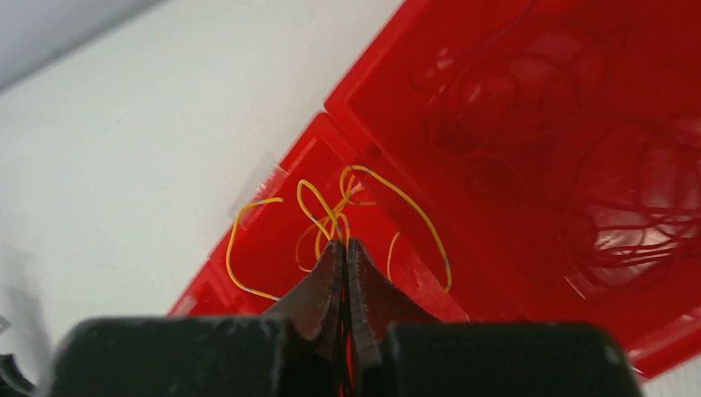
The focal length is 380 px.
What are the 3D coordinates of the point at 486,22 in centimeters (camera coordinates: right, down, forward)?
(6.6, -8.6, 18.6)

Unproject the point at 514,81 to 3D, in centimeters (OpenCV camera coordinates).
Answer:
(8.7, -6.2, 20.3)

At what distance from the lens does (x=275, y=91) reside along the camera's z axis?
11.62 inches

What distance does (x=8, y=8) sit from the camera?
1.266 ft

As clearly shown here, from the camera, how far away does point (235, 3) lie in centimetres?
30.9

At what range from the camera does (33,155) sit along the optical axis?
1.794ft

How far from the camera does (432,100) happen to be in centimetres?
21.2

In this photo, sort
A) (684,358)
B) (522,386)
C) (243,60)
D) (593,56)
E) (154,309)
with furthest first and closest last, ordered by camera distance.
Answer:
1. (154,309)
2. (243,60)
3. (593,56)
4. (684,358)
5. (522,386)

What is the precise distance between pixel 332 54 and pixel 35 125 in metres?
0.510

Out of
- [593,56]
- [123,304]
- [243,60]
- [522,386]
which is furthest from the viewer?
[123,304]

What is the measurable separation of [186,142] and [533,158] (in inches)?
11.72

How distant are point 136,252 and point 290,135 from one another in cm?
25.7

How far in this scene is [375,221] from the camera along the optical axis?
0.836ft

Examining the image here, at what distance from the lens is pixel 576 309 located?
19.3 centimetres

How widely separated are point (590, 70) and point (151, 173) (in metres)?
0.386

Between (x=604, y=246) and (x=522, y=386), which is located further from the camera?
(x=604, y=246)

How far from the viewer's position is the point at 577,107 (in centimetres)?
18.9

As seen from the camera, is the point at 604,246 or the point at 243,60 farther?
the point at 243,60

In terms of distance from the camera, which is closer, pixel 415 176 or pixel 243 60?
pixel 415 176

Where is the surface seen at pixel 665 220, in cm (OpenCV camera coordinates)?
(14.5, 1.0, 17.4)

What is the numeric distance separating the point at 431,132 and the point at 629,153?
9.6cm

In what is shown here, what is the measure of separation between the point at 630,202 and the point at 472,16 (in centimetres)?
11.5

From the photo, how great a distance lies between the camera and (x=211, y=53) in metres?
0.330
